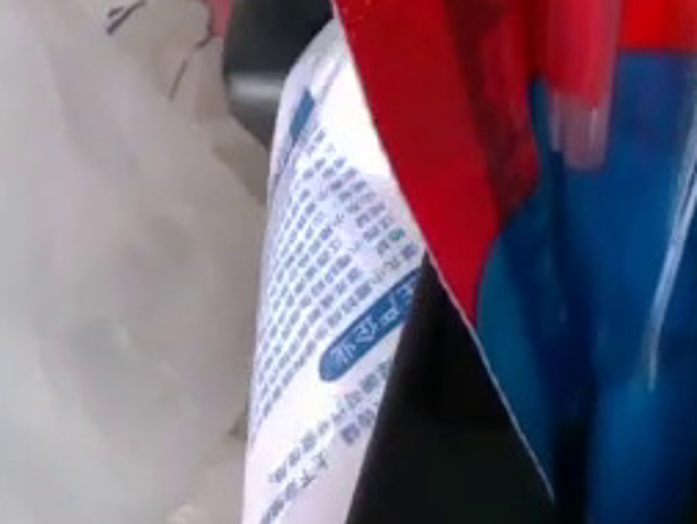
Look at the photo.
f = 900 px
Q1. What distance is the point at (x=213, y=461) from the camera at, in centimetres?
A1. 24.7cm

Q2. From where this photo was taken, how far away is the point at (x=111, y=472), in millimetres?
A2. 229mm

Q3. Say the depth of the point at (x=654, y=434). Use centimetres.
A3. 6.4cm

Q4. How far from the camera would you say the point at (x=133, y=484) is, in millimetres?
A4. 231mm

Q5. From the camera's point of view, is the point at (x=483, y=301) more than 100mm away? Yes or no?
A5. No

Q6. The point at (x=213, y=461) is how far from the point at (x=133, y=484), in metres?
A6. 0.023m

